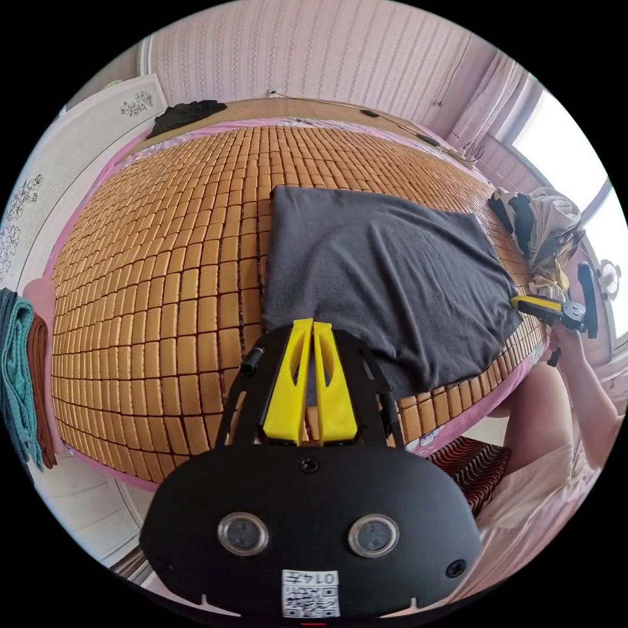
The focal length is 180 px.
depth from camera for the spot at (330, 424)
About 6.3 cm
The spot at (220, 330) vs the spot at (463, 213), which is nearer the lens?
The spot at (220, 330)
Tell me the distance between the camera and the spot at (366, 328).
About 19.1 cm
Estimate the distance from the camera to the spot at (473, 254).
About 27.3 cm
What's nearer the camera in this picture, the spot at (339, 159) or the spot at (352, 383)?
The spot at (352, 383)
